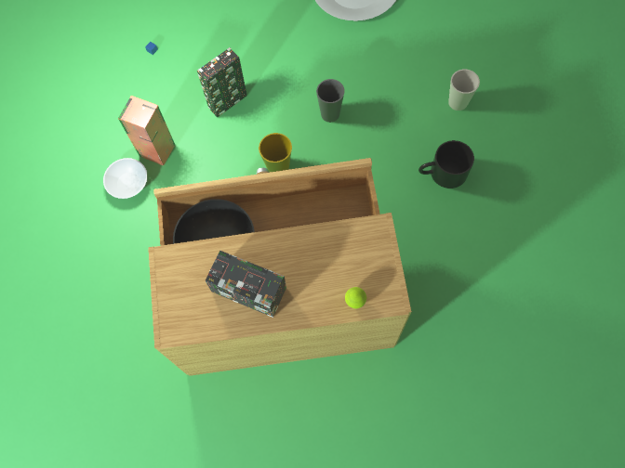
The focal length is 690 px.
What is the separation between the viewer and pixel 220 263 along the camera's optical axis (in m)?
1.247

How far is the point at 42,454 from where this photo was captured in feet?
4.950

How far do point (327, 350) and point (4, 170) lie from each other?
3.183 feet

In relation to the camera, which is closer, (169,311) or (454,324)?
(169,311)

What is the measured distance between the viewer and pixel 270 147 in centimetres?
170.4

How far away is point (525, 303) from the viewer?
5.280 ft

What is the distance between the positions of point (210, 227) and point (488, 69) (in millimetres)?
878

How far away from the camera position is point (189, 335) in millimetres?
1279

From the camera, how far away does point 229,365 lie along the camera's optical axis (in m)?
1.512

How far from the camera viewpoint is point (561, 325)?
5.216ft

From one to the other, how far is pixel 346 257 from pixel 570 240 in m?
0.636

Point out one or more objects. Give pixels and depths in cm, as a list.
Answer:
- box (246, 283): 123.3 cm
- cup (330, 94): 175.3 cm
- mug (450, 162): 173.4 cm

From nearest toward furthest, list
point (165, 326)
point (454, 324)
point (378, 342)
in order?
point (165, 326) → point (378, 342) → point (454, 324)

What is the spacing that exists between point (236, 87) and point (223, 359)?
70.9cm

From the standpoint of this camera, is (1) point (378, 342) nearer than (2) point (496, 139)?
Yes

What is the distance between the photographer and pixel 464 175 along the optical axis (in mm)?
1663

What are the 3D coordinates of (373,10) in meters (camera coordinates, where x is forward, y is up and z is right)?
(1.890, 0.608, 0.165)

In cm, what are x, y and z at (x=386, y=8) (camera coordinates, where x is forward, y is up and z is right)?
(188.2, 61.0, 19.9)
